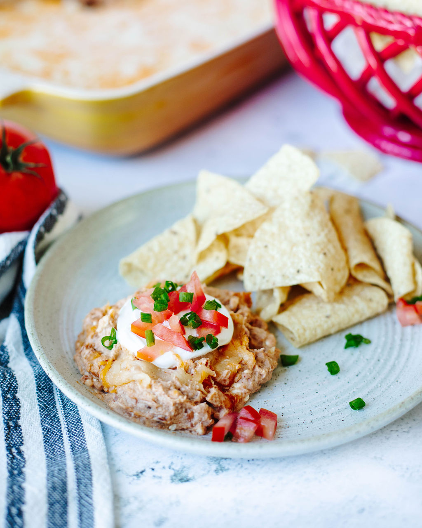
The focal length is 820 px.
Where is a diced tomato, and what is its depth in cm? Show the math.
Location: (171, 337)
Opposite edges: (152, 326), (191, 348)
Apparent size = sqrt((191 - 152)**2 + (348 - 326)**2) = 45 px
True size ~ 2.2 cm
Distance from the camera = focal length * true size / apparent size = 820 * 2.2 / 45 = 40.1 cm
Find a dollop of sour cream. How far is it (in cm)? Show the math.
Location: (167, 356)
Opposite edges: (116, 333), (230, 338)
Apparent size = sqrt((230 - 116)**2 + (338 - 333)**2) = 114 px
True size ~ 5.7 cm
Distance from the camera = focal length * true size / apparent size = 820 * 5.7 / 114 = 41.0 cm
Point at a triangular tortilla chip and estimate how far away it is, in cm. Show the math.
Location: (297, 249)
Opposite edges: (244, 269), (336, 234)
Apparent size = sqrt((336 - 244)**2 + (269 - 234)**2) = 98 px
True size ~ 5.5 cm
Distance from the camera = focal length * true size / apparent size = 820 * 5.5 / 98 = 46.0 cm
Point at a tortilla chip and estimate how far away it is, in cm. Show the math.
Location: (329, 314)
Opposite edges: (279, 328), (385, 294)
Apparent size = sqrt((385 - 279)**2 + (328 - 294)**2) = 111 px
True size ~ 6.1 cm
Distance from the camera = focal length * true size / apparent size = 820 * 6.1 / 111 = 45.1 cm
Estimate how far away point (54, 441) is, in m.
0.392
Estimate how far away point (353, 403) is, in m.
0.397
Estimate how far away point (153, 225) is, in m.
0.532
